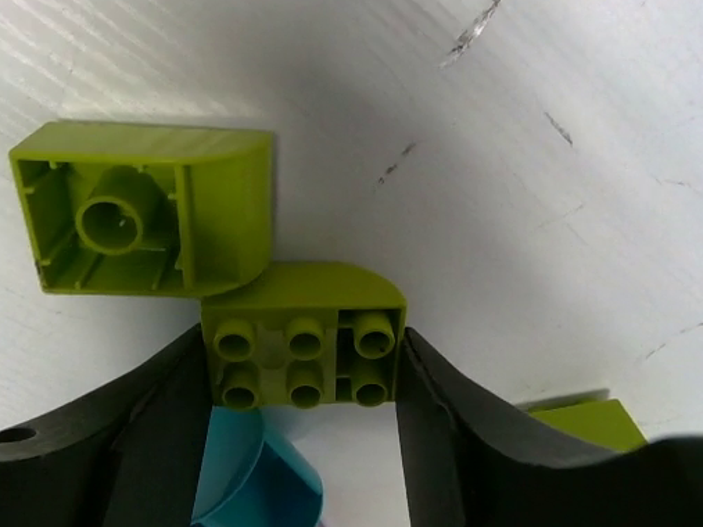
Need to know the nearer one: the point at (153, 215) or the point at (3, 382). point at (153, 215)
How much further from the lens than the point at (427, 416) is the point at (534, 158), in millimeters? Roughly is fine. 29
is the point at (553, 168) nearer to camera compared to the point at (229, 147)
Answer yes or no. no
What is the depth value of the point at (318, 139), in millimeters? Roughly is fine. 124
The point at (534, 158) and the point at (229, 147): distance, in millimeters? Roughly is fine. 71
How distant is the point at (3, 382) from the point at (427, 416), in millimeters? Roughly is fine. 126
